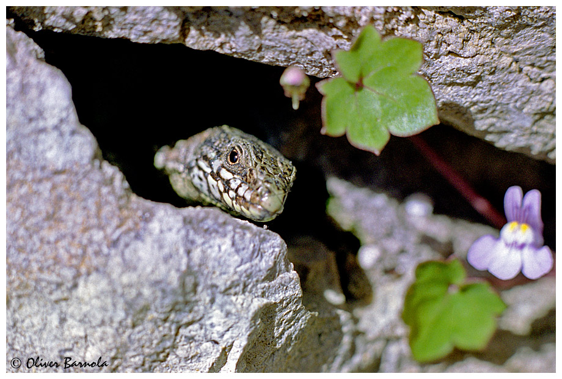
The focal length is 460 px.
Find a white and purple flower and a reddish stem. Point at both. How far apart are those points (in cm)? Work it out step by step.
White and purple flower: pixel (515, 241), depth: about 6.6 cm
Reddish stem: pixel (460, 183), depth: about 7.8 cm
Gap in the image plane: about 0.9 cm
Depth gap = 7.8 - 6.6 = 1.2 cm
Total distance = sqrt(gap in the image plane^2 + depth gap^2) = sqrt(0.9^2 + 1.2^2) = 1.5 cm
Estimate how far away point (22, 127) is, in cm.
5.0
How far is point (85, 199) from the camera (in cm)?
4.9
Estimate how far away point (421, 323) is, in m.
0.062
